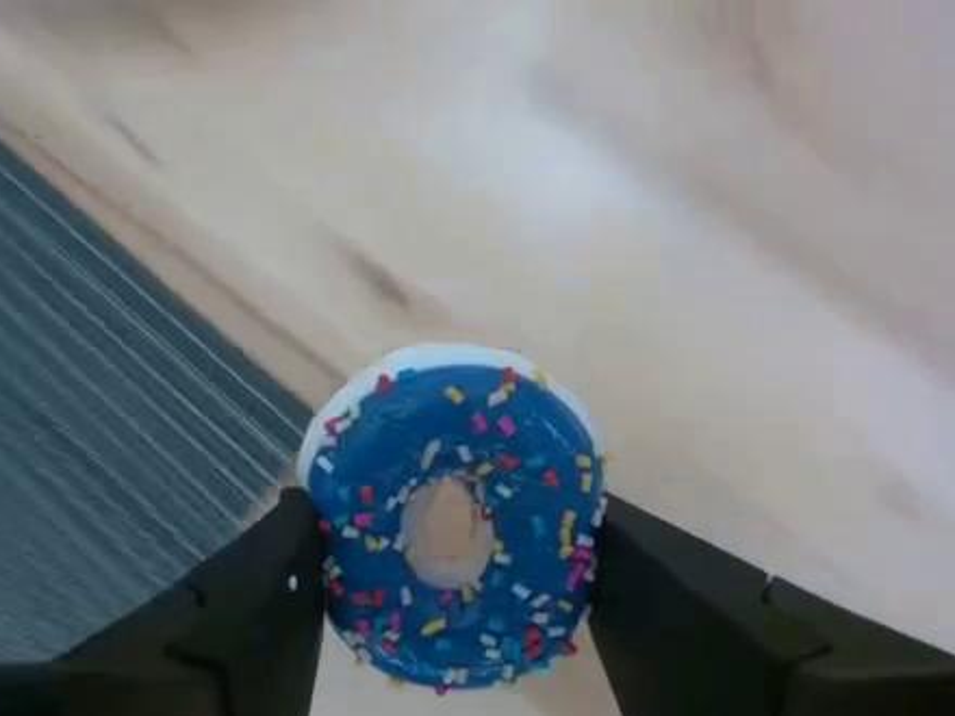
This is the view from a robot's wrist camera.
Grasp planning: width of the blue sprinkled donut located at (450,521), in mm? A gripper closing on the blue sprinkled donut located at (450,521) needs an opening of about 38 mm.
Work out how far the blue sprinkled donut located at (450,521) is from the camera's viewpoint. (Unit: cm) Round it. The estimated depth of the blue sprinkled donut located at (450,521) from the camera is 10 cm.
